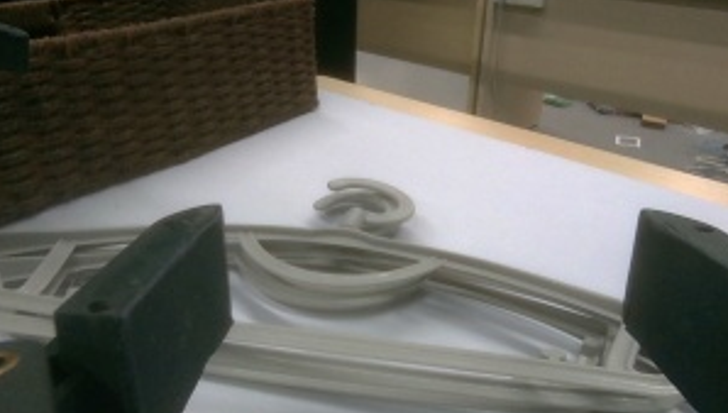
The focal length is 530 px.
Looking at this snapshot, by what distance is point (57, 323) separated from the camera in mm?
65

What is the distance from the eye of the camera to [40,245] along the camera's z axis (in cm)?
32.0

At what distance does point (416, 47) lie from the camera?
1985 mm

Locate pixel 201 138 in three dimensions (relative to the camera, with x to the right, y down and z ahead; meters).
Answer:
(-0.150, -0.063, 0.493)

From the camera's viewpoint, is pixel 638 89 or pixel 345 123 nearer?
pixel 345 123

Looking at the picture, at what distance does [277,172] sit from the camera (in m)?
0.467

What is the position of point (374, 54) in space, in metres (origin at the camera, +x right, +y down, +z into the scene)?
(0.046, -0.611, 2.130)

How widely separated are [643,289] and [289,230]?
0.829ft

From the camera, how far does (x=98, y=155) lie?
428 mm

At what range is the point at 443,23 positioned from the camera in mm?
1866

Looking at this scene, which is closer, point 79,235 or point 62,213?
point 79,235

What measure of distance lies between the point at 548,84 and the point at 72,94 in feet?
5.208

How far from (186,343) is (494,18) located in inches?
71.99

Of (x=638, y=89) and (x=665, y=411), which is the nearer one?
(x=665, y=411)

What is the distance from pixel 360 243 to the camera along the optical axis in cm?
32.4

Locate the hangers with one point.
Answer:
[350,272]

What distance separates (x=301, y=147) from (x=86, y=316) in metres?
0.454

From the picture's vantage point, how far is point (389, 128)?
1.829ft
